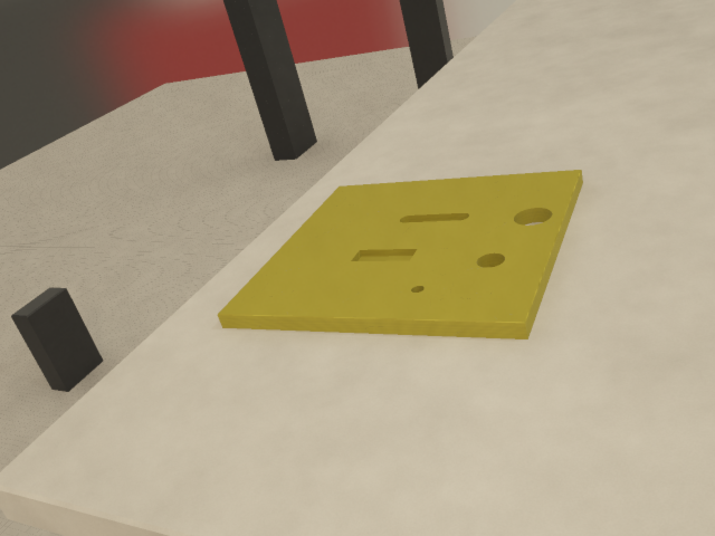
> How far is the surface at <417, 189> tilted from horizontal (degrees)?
0
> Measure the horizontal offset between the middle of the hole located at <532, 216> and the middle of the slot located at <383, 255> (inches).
4
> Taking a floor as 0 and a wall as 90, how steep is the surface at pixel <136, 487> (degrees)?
0
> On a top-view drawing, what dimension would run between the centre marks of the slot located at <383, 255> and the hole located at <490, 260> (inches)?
3
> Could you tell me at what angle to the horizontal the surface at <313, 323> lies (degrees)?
89
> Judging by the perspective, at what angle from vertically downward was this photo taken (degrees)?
63
